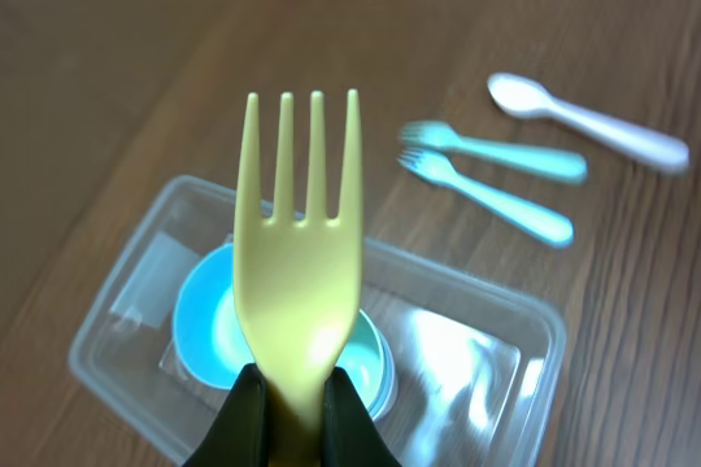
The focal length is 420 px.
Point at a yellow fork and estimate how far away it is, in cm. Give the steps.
Pixel: (296, 270)
Endpoints: (234, 276), (361, 276)
Apparent size = 361 - 234 = 127 px
Real size ~ 2.7 cm
Distance = focal length * real size / apparent size = 420 * 2.7 / 127 = 8.9 cm
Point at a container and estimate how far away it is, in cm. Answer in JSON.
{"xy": [475, 337], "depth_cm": 32.3}
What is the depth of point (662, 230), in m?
0.304
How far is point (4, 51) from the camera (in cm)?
42.6
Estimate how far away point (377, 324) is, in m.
0.356
